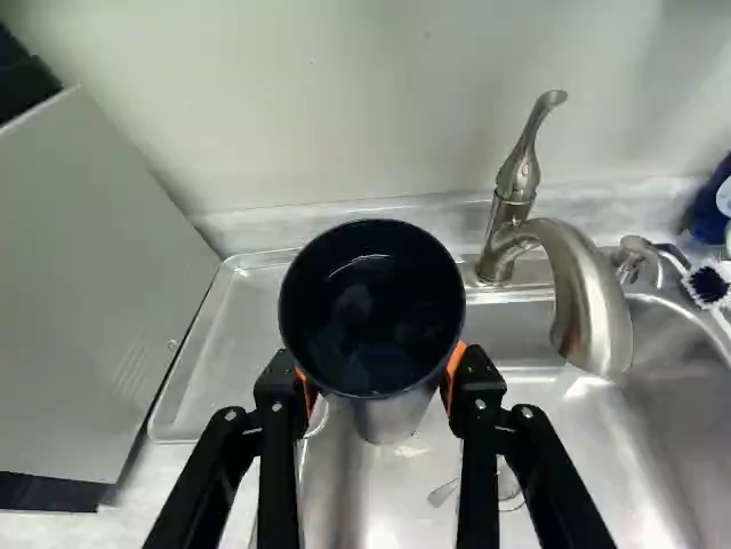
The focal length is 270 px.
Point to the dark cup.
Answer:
(370, 303)

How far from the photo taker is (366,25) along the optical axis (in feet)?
0.976

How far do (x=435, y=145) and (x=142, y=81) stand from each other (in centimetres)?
39.7

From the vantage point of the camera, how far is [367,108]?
1.191 feet

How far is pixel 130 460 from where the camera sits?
1.116ft

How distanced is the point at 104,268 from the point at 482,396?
0.411m

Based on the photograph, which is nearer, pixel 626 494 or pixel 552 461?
pixel 552 461

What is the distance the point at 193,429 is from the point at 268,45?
0.480 m

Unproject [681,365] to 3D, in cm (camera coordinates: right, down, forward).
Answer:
(45.0, 11.8, 39.5)

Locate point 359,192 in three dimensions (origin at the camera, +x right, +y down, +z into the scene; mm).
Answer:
(-31, -157, 463)

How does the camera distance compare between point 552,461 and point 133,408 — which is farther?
point 133,408

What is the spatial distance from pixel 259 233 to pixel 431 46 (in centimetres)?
38.2

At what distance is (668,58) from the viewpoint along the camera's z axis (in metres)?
0.305

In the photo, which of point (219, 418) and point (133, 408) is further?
point (133, 408)

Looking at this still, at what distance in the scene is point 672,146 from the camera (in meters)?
0.387

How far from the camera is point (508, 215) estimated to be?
337 mm

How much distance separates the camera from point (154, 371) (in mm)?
362

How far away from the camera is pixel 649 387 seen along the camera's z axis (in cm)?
45.4
